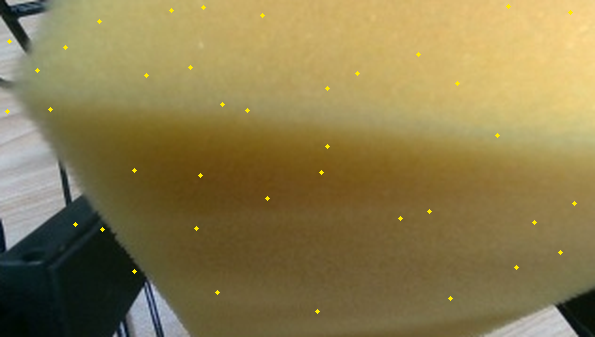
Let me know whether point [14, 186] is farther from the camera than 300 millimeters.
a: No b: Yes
a
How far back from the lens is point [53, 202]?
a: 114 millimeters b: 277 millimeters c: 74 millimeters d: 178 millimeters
d
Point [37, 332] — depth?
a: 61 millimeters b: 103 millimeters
a
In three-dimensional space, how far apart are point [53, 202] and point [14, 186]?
21 millimeters
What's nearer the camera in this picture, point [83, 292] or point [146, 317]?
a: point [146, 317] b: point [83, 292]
b
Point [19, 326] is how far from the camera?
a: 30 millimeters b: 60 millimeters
b
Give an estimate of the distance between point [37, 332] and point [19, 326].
3 millimeters
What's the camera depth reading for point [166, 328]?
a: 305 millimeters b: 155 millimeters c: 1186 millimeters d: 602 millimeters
b
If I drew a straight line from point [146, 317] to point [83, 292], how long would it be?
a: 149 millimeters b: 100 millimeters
b
